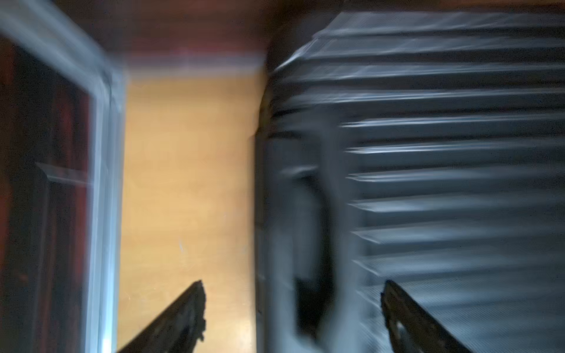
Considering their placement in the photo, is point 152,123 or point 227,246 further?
point 152,123

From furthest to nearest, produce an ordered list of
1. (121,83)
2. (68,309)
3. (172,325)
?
(121,83) → (68,309) → (172,325)

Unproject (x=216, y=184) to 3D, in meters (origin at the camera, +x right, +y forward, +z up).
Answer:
(-0.122, 0.353, -0.015)

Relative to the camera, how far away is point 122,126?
36.9cm

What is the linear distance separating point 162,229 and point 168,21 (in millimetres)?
306

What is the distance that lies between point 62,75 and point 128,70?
93mm

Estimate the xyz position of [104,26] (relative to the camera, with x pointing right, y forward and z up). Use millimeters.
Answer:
(-272, 298, 212)

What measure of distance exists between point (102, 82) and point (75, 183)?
0.18 m

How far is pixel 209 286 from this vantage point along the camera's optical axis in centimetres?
32.3

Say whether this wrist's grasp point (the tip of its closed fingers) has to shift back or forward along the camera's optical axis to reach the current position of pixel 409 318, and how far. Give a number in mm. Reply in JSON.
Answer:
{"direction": "back", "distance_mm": 25}

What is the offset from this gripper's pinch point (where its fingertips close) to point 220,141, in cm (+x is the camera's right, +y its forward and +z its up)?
(-12.0, 27.4, 11.1)

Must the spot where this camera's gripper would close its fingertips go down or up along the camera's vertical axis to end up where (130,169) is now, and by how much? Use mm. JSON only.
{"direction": "up", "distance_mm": 62}

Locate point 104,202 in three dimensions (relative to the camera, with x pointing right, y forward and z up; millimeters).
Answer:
(-321, 351, -44)

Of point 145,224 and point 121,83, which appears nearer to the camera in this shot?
point 145,224

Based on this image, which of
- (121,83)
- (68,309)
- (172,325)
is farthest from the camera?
(121,83)

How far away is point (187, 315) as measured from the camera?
0.272 ft

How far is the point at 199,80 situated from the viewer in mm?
388

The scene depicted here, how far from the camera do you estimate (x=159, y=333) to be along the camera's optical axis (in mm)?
68

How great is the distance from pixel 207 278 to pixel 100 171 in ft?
0.87

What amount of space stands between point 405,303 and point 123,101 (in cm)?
49.9

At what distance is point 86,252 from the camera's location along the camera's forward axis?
12.83 inches

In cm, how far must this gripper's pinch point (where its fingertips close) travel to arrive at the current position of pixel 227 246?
26.7

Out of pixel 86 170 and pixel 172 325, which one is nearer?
pixel 172 325

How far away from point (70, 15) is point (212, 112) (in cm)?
22.0

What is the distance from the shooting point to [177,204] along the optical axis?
34.3 cm

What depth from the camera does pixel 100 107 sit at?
36.4 centimetres

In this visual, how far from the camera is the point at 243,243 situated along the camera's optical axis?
33.8 centimetres
